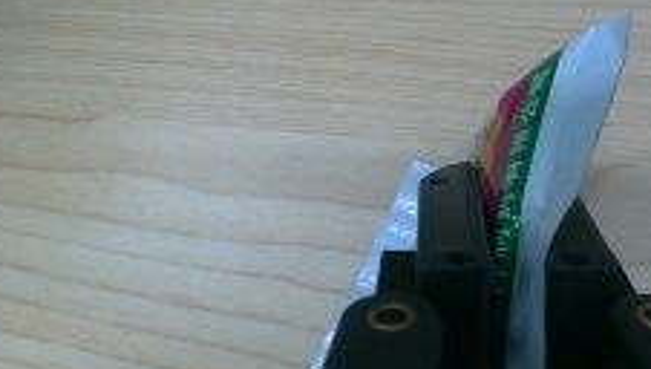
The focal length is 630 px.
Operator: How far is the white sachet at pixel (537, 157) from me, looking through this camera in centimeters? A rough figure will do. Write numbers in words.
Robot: eight centimetres
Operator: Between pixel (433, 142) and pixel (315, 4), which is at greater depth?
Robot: pixel (315, 4)
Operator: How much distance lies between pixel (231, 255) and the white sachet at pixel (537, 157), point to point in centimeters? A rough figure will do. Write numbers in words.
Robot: nine centimetres
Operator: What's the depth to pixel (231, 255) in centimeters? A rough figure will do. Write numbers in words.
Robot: fifteen centimetres
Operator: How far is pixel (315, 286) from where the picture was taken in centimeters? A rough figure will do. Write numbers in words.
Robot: fourteen centimetres
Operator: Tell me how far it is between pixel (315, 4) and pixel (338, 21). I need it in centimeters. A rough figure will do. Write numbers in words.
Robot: one centimetre
